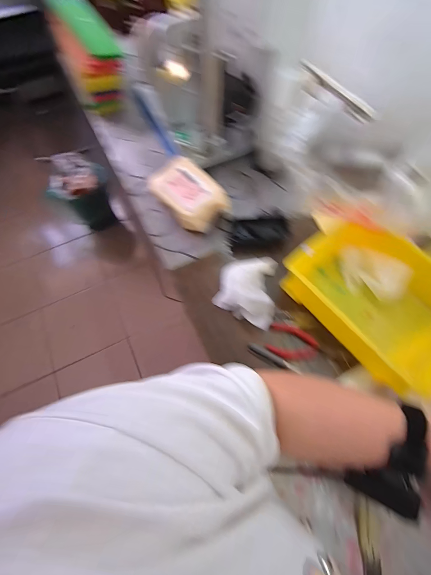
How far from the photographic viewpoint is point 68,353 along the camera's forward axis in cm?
109.1

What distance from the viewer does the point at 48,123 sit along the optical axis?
168.9 centimetres

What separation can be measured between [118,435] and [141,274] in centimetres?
115.1

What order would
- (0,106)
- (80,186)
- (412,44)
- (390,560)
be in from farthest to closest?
1. (0,106)
2. (80,186)
3. (412,44)
4. (390,560)

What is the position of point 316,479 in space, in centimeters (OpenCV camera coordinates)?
(12.9, 24.7, 35.4)

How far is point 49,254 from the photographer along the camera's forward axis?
1611mm

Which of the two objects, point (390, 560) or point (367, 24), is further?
point (367, 24)

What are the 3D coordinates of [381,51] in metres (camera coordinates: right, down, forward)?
(0.351, -0.500, 0.583)

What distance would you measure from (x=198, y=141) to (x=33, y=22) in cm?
146.5

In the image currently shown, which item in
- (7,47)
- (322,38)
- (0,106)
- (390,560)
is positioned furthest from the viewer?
(0,106)

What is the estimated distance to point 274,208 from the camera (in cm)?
54.7

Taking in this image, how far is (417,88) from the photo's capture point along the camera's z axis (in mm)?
567

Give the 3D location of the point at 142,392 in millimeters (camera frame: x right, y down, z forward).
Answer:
(-51, 74, 194)

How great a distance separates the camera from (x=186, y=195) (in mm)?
510

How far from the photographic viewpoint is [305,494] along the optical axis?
0.347 m

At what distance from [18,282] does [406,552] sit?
180.9 centimetres

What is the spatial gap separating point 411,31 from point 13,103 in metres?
1.879

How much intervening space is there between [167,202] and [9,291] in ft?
4.701

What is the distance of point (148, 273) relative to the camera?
1.250 m

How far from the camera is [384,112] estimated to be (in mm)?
618

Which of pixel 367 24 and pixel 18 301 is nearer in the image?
pixel 367 24

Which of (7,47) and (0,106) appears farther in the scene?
(0,106)

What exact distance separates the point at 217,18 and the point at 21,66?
152.9cm
